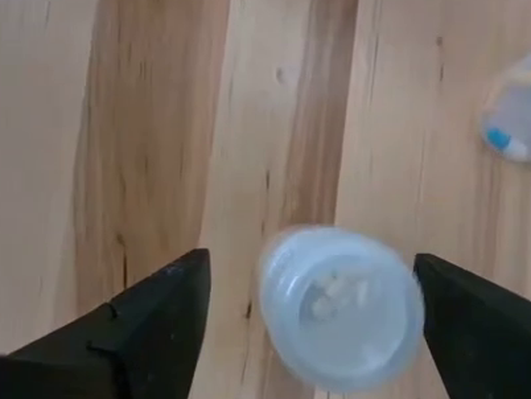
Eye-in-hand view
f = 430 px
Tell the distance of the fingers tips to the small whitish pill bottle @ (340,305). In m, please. Roughly 0.025 meters
